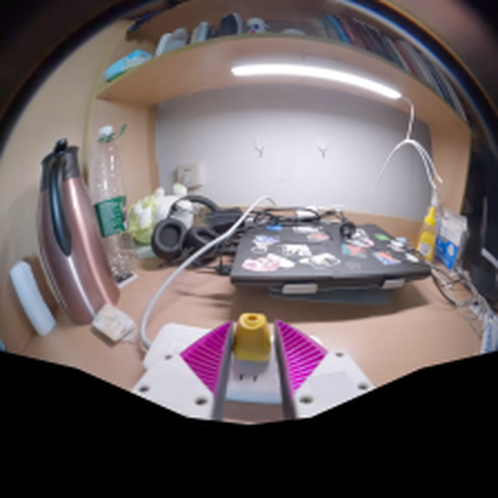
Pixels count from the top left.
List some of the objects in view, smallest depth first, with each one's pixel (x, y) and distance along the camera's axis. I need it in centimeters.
black laptop with stickers: [299, 259], 28.4 cm
clear plastic bottle: [107, 194], 28.5 cm
black headphones: [170, 236], 40.3 cm
white plush toy: [147, 212], 42.0 cm

